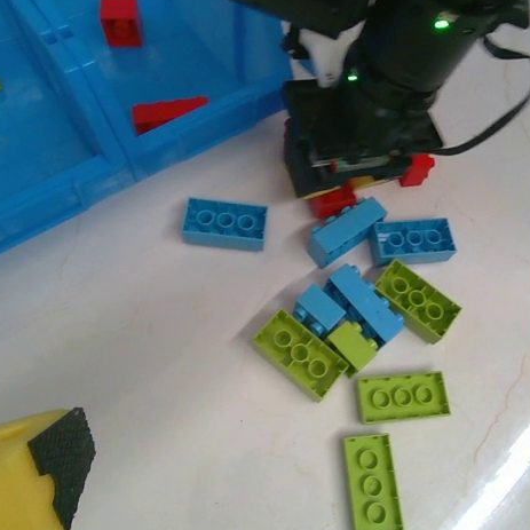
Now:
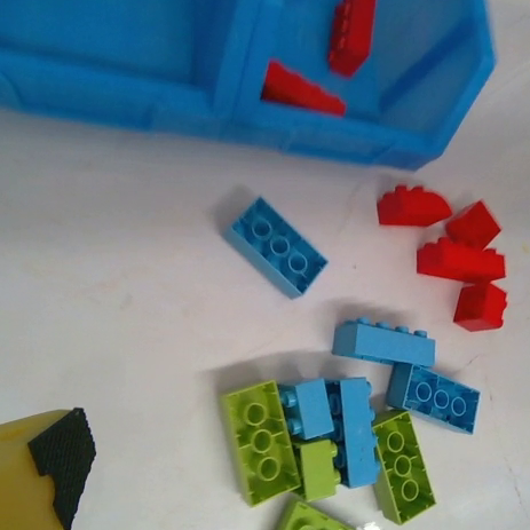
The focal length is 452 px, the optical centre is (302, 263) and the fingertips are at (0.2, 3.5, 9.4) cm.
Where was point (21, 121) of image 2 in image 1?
[4, 261]
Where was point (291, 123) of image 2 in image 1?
[170, 134]
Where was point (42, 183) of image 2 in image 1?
[43, 290]
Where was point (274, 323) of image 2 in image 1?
[262, 274]
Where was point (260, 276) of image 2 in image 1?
[230, 251]
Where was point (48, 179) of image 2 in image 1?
[45, 284]
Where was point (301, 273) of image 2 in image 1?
[253, 227]
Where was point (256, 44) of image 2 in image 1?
[102, 99]
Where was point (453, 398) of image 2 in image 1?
[426, 233]
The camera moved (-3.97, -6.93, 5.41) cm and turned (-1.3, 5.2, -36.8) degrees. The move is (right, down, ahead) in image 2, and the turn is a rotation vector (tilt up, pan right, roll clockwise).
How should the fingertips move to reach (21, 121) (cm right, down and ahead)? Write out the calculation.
In image 1: (4, 261)
Lens distortion: small
Without the rotation = (4, 261) rotated by (1.3, -5.2, 36.8) degrees = (12, 47)
Disparity in y = 47 - 121 = -74 px
Pixels from centre = 47 - 263 = -216 px
Depth = (focal length * move down - pixels from centre * move ahead) / disparity = (452 * (-6.93) - (-216) * 5.41) / (-74) = (-3132.36 - (-1168.56)) / (-74) = -1963.8 / (-74) = 26.5 cm
Right of the camera: about -16.7 cm
Down from the camera: about -8.4 cm
From the fingertips = (right, down, depth) - fingertips = (-16.7, -8.4, 26.5) - (0.2, 3.5, 9.4) = (-16.9, -11.9, 17.1) cm
Is that point where the fingertips would close? no
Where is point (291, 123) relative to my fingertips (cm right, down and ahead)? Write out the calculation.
In image 1: (170, 134)
Lens distortion: small
Without the rotation = (170, 134) rotated by (1.3, -5.2, 36.8) degrees = (237, 53)
Disparity in y = 53 - 123 = -70 px
Pixels from centre = 53 - 263 = -210 px
Depth = (focal length * move down - pixels from centre * move ahead) / disparity = (452 * (-6.93) - (-210) * 5.41) / (-70) = (-3132.36 - (-1136.1)) / (-70) = -1996.26 / (-70) = 28.5 cm
Right of the camera = (x - centre x) * depth / focal length = (291 - 302) * 28.5 / 452 = -0.7 cm
Down from the camera = (y - centre y) * depth / focal length = (123 - 263) * 28.5 / 452 = -8.8 cm
From the fingertips = (right, down, depth) - fingertips = (-0.7, -8.8, 28.5) - (0.2, 3.5, 9.4) = (-0.9, -12.3, 19.1) cm
Is that point where the fingertips would close? no
